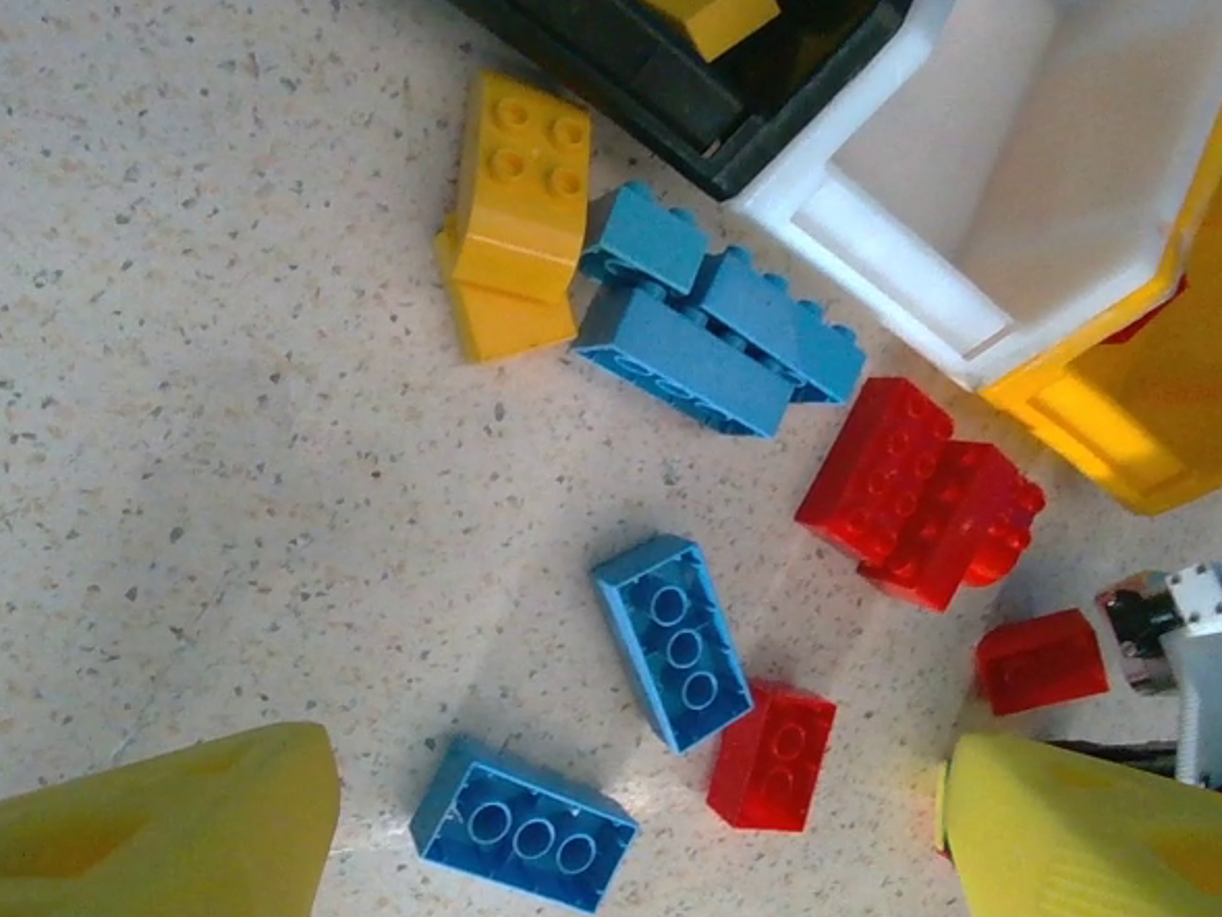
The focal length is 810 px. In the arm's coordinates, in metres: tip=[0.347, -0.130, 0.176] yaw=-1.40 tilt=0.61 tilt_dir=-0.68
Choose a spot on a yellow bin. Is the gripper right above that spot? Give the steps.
Yellow bin: pixel (1189, 376)
Where the gripper would land: (386, 549)
Offset right in the picture ≈ 0.329 m
Offset up in the picture ≈ 0.055 m
Picture right, in the arm's axes = (cos(yaw), sin(yaw)) = (cos(-1.40), sin(-1.40)) = (0.170, -0.985)
Picture up, in the arm's axes = (-sin(yaw), cos(yaw)) = (0.985, 0.170)
Move = offset right × picture right + offset up × picture up = 0.329 × (0.170, -0.985) + 0.055 × (0.985, 0.170) = (0.110, -0.315) m
New position = tip + move = (0.347, -0.130) + (0.110, -0.315) = (0.457, -0.445) m
Length of the move = √(0.110² + (-0.315)²) = 0.334 m
Lined up (within 0.02 m)? 0.334 ≥ 0.02, so no
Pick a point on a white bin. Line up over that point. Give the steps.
White bin: pixel (899, 249)
Where the gripper would land: (386, 549)
Offset right in the picture ≈ 0.154 m
Offset up in the picture ≈ 0.092 m
Picture right, in the arm's axes = (cos(yaw), sin(yaw)) = (cos(-1.40), sin(-1.40)) = (0.170, -0.985)
Picture up, in the arm's axes = (-sin(yaw), cos(yaw)) = (0.985, 0.170)
Move = offset right × picture right + offset up × picture up = 0.154 × (0.170, -0.985) + 0.092 × (0.985, 0.170) = (0.117, -0.136) m
New position = tip + move = (0.347, -0.130) + (0.117, -0.136) = (0.464, -0.266) m
Length of the move = √(0.117² + (-0.136)²) = 0.179 m
Lined up before the move (within 0.02 m)? 0.179 ≥ 0.02, so no
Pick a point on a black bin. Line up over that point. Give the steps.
Black bin: pixel (652, 73)
Where the gripper would land: (386, 549)
Offset right in the picture ≈ 0.067 m
Offset up in the picture ≈ 0.133 m
Picture right, in the arm's axes = (cos(yaw), sin(yaw)) = (cos(-1.40), sin(-1.40)) = (0.170, -0.985)
Picture up, in the arm's axes = (-sin(yaw), cos(yaw)) = (0.985, 0.170)
Move = offset right × picture right + offset up × picture up = 0.067 × (0.170, -0.985) + 0.133 × (0.985, 0.170) = (0.142, -0.043) m
New position = tip + move = (0.347, -0.130) + (0.142, -0.043) = (0.489, -0.173) m
Length of the move = √(0.142² + (-0.043)²) = 0.148 m
Lined up before the move (within 0.02 m)? 0.148 ≥ 0.02, so no
